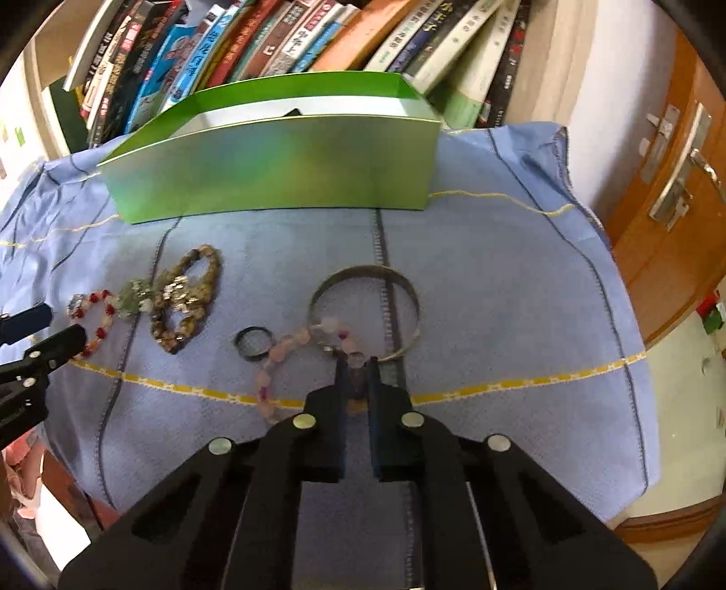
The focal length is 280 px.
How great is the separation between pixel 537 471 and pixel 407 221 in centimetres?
17.7

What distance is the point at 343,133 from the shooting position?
0.497 feet

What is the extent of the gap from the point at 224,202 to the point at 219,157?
0.041 meters

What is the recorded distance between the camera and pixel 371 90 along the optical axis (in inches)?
11.00

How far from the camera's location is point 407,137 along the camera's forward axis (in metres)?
0.153

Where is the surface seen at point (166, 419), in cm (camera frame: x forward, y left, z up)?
(11.1, 10.1, -6.5)

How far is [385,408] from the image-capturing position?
0.082 meters

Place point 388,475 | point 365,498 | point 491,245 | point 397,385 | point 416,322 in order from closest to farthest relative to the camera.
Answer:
point 388,475 < point 365,498 < point 397,385 < point 416,322 < point 491,245

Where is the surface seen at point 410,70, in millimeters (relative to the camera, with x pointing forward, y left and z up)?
(260, -64, 282)

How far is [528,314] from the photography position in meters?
0.149

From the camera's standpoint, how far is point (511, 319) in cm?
14.7

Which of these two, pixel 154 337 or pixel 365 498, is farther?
pixel 154 337

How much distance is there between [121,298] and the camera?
142 millimetres

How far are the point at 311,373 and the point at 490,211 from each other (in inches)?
7.45

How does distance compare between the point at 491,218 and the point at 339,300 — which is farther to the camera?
the point at 491,218

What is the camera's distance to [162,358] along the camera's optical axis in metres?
0.131

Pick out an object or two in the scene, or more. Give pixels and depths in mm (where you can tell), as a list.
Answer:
- small dark ring (254, 344)
- pale pink bracelet (291, 350)
- silver bangle (363, 272)
- blue cloth (499, 282): 164 mm

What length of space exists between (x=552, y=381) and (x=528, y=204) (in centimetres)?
18.1
